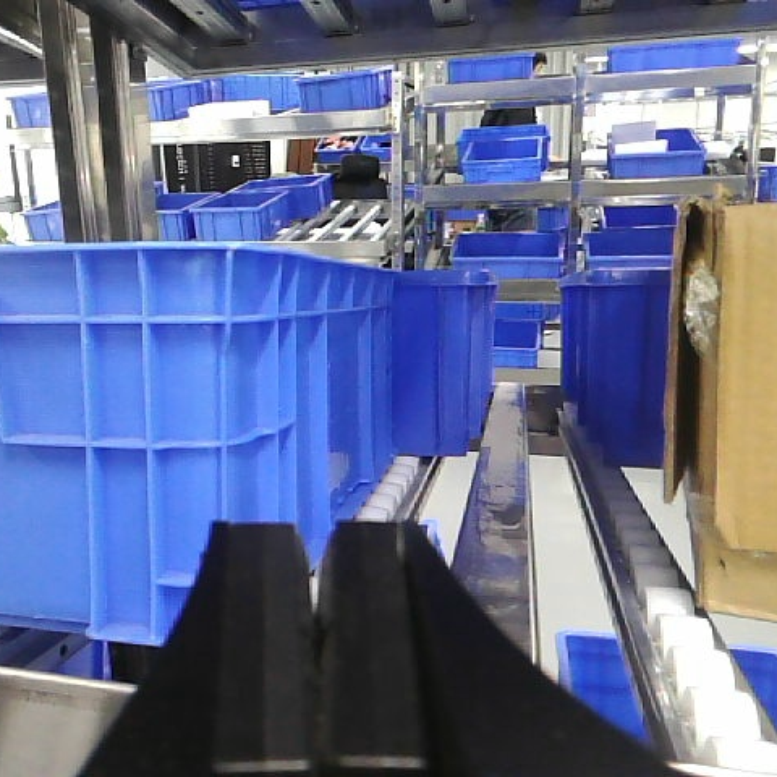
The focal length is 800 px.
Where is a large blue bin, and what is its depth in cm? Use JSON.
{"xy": [34, 421], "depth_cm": 34.6}
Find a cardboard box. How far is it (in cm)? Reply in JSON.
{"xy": [751, 400], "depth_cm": 37.5}
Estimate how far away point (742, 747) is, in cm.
28.5
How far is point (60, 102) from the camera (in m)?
0.910
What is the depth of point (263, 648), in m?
0.084
